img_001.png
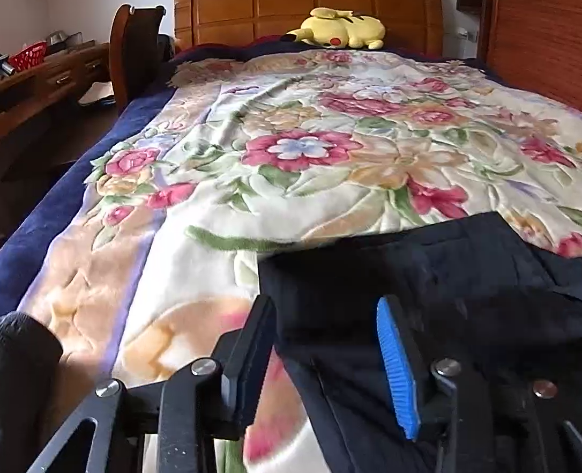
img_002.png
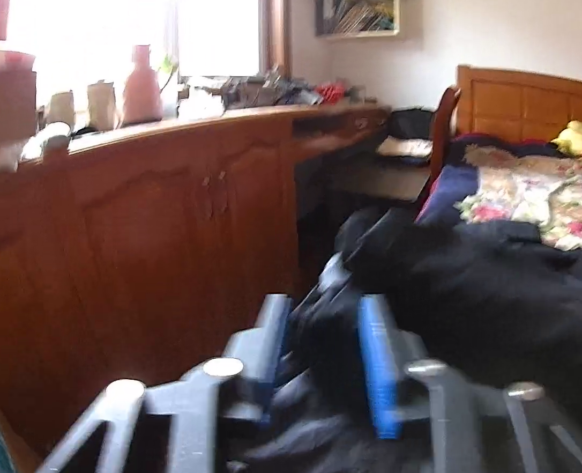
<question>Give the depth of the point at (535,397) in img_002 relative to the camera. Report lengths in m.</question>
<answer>approx. 0.056 m</answer>
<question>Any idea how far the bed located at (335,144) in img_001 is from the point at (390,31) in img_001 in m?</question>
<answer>approx. 1.351 m</answer>
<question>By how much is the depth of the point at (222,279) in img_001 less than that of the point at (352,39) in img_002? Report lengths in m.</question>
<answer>1.520 m</answer>
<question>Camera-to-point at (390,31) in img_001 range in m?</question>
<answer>approx. 1.454 m</answer>
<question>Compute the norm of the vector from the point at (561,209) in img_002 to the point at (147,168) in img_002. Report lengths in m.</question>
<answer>approx. 1.078 m</answer>
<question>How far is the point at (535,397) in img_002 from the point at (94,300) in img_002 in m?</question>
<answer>approx. 0.638 m</answer>
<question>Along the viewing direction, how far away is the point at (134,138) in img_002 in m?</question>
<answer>approx. 0.544 m</answer>
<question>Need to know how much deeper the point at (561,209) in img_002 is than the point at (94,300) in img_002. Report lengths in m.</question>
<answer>approx. 0.205 m</answer>
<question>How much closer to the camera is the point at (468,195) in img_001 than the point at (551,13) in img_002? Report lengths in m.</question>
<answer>0.755 m</answer>
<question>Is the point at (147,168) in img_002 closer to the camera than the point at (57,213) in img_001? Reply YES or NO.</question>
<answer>NO</answer>
